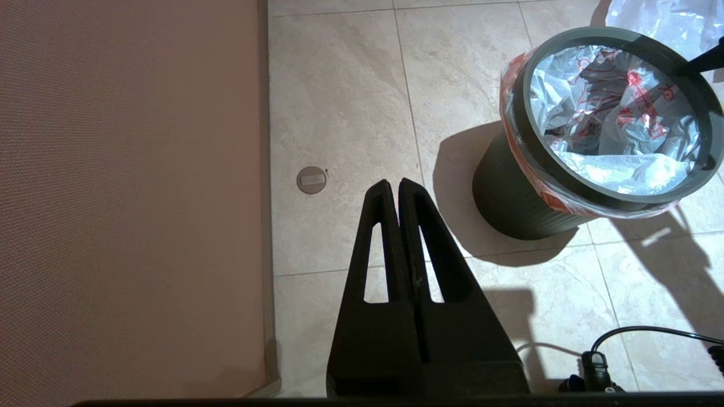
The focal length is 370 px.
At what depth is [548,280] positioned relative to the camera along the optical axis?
0.67 m

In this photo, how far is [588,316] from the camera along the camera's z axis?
64.6 centimetres

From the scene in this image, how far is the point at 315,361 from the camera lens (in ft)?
2.01

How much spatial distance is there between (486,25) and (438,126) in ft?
1.11

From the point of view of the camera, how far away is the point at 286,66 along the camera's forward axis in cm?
83.3

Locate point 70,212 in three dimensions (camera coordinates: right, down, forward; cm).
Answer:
(-18.3, 0.3, 22.9)

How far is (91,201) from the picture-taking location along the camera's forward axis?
9.69 inches

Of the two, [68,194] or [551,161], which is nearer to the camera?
[68,194]

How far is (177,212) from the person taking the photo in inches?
14.10

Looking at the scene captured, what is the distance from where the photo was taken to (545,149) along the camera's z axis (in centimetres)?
41.3

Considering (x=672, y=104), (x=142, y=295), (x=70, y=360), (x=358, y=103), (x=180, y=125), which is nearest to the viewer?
(x=70, y=360)

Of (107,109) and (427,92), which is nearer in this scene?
(107,109)

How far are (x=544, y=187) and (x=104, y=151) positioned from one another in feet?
1.44

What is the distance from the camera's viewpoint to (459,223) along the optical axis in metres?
0.71

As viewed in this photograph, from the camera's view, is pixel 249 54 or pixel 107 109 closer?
pixel 107 109

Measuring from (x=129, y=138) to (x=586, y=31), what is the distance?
0.56m

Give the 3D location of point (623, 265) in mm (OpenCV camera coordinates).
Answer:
(489, 108, 679)

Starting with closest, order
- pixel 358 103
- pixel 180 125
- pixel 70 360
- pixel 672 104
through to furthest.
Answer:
pixel 70 360, pixel 180 125, pixel 672 104, pixel 358 103

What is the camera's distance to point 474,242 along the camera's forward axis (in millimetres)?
691

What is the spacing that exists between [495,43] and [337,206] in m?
0.58

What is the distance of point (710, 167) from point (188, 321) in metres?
0.60

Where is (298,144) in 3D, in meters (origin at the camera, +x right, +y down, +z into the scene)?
(-0.129, -0.131, 0.757)

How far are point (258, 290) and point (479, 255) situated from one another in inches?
15.66
